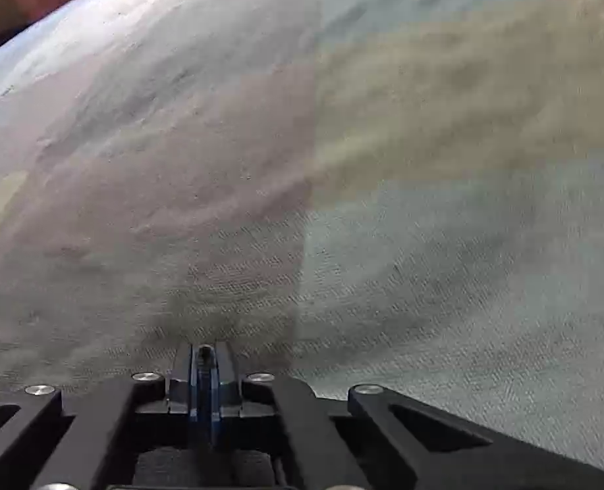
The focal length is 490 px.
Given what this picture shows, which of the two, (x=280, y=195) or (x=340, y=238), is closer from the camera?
(x=340, y=238)

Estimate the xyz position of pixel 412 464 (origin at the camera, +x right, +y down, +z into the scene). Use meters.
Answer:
(0.017, 0.032, 0.066)

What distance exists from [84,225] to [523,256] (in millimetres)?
215

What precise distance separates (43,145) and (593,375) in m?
0.408

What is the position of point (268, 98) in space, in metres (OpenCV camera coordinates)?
(-0.017, -0.080, 0.260)

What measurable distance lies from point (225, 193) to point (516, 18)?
180 mm

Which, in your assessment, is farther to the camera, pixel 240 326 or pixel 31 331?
pixel 31 331

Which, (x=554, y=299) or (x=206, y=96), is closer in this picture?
(x=554, y=299)

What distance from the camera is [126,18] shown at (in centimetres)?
57.3

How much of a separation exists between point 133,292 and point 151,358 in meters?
0.039

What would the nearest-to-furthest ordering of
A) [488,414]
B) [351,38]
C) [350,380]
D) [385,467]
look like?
[385,467] → [488,414] → [350,380] → [351,38]

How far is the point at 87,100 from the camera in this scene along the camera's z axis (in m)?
0.397

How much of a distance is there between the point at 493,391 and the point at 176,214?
0.519 ft

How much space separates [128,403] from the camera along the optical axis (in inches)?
3.34

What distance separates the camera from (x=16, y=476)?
0.058 meters

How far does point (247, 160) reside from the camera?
22.8 centimetres

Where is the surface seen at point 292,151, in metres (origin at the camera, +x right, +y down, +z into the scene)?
(-0.004, -0.042, 0.219)

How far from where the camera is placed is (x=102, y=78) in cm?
42.2

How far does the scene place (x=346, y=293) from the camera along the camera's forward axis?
158 millimetres

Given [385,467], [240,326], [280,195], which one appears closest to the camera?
[385,467]

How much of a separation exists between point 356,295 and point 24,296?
0.581 ft

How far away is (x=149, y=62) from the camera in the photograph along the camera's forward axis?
39.0 cm

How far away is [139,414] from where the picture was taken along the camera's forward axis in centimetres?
9.2
